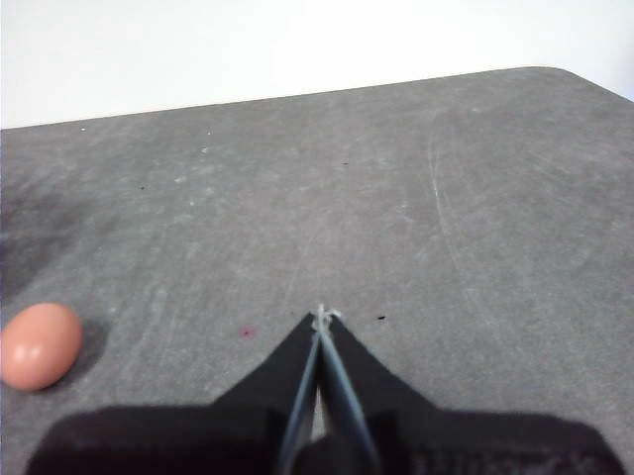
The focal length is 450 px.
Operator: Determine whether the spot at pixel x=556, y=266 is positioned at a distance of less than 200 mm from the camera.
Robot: no
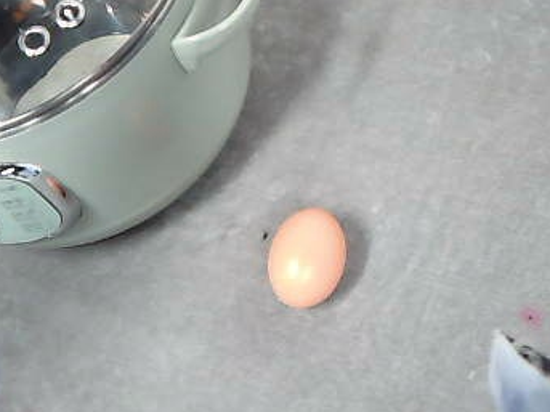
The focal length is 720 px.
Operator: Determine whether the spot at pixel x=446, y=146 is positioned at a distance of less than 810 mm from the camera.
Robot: yes
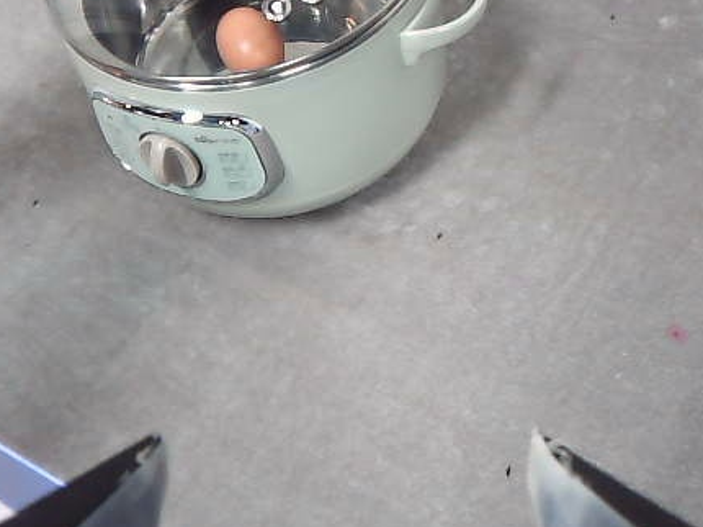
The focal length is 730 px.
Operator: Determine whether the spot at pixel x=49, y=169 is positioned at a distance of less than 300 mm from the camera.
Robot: no
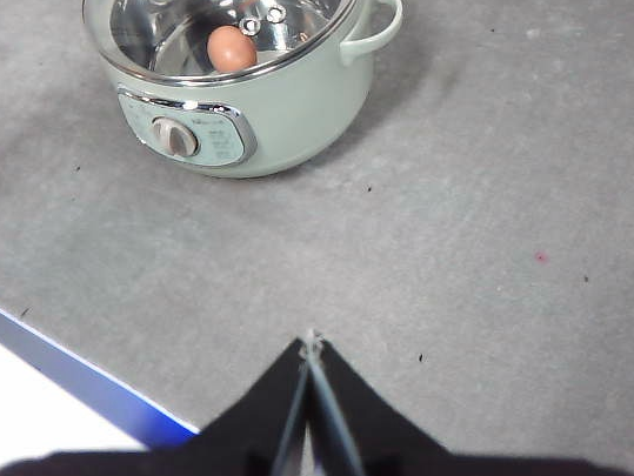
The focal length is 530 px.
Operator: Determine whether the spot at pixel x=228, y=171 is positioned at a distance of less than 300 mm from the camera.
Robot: no
